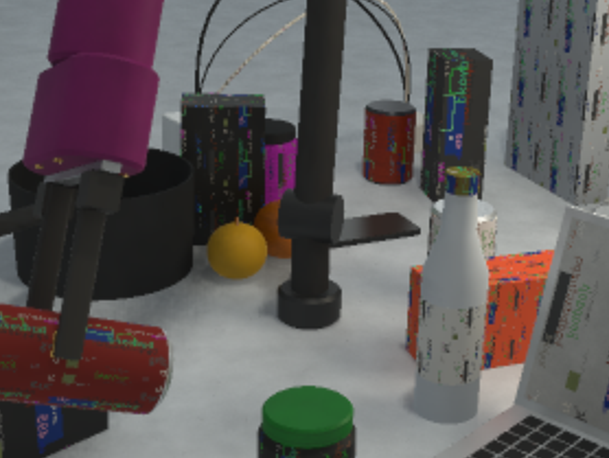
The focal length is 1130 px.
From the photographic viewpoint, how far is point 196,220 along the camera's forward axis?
1400 millimetres

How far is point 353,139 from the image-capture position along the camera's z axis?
185.1 centimetres

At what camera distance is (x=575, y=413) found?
3.254 feet

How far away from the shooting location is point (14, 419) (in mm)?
938

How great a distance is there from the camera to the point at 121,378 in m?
0.670

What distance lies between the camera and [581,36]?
151.2 cm

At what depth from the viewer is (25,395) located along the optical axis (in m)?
0.654

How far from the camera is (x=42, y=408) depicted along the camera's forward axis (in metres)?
0.956

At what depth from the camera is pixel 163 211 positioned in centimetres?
125.4
